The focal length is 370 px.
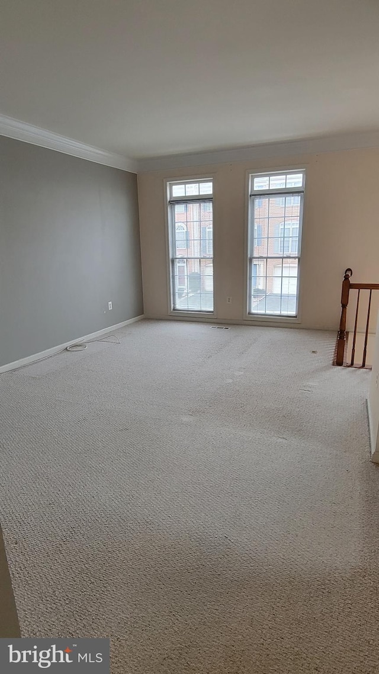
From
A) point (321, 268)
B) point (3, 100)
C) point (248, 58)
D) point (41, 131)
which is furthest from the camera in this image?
point (321, 268)

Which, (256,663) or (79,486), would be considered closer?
(256,663)

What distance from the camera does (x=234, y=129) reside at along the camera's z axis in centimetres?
429

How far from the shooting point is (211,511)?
184 cm

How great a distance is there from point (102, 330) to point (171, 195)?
242 centimetres

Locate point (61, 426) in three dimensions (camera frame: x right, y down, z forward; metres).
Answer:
(-0.94, 0.66, 2.72)

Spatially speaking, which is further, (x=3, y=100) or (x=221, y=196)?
(x=221, y=196)

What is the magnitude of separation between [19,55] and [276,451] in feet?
10.2

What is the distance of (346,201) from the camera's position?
491cm

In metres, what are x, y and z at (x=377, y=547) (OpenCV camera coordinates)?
(0.81, 0.90, 1.60)

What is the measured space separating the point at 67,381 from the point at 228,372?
1.58 meters

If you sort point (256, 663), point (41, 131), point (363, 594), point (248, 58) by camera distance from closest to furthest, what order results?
point (256, 663) → point (363, 594) → point (248, 58) → point (41, 131)

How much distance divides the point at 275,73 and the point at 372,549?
3.17 metres

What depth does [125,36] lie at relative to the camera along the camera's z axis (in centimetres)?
227

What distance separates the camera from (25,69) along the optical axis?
2686mm

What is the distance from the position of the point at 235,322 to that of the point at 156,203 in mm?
2282

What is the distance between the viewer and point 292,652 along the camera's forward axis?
1192 mm

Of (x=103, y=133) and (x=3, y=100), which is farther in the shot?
(x=103, y=133)

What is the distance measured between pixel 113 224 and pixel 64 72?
2806mm

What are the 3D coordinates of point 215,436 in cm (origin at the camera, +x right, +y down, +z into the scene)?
(18, 68, 254)

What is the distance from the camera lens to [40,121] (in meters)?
3.78

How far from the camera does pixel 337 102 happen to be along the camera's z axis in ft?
11.5

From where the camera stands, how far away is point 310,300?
5367 millimetres
